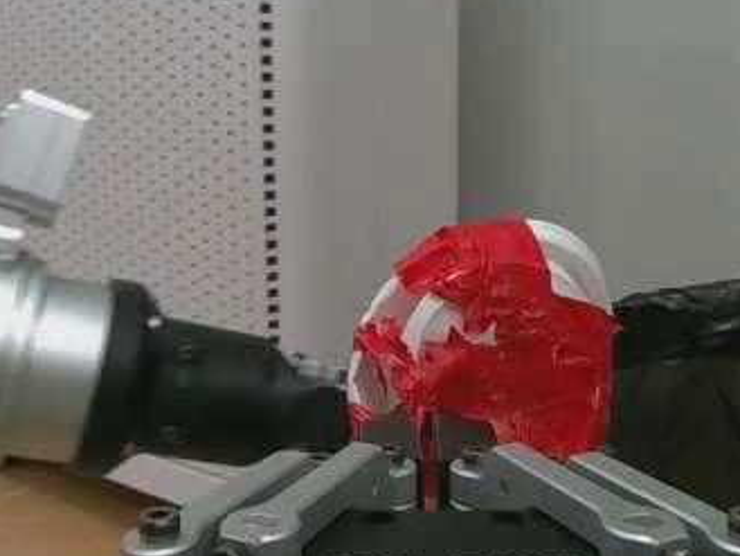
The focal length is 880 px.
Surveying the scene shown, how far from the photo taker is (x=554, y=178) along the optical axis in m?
1.148

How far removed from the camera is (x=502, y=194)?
1198 millimetres

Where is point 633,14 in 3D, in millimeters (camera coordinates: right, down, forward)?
(319, -320, 1047)

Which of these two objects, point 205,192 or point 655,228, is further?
point 655,228

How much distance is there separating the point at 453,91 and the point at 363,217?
0.205 m

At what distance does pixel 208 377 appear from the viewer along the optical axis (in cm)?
30.0

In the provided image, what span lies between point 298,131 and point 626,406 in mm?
443

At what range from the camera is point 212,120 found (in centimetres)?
75.9

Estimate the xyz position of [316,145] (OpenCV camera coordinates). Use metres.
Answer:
(-0.046, -0.113, 0.742)

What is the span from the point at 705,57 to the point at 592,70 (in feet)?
0.456

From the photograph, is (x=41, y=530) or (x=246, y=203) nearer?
(x=246, y=203)

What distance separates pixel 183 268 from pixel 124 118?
0.154 m

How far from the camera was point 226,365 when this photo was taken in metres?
0.304

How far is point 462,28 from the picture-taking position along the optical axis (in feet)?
3.873

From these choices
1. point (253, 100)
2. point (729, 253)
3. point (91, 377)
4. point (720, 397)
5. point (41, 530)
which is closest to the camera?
point (91, 377)

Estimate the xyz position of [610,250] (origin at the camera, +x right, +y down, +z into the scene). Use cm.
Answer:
(30.5, -3.5, 111.5)

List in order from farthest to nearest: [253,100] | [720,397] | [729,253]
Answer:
[729,253] → [253,100] → [720,397]

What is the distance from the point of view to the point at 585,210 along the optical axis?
1.129m

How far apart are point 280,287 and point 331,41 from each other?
0.702 ft

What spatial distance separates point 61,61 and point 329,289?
363 millimetres

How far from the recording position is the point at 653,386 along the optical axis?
13.61 inches

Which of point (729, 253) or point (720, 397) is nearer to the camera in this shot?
point (720, 397)

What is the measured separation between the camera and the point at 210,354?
0.997 ft
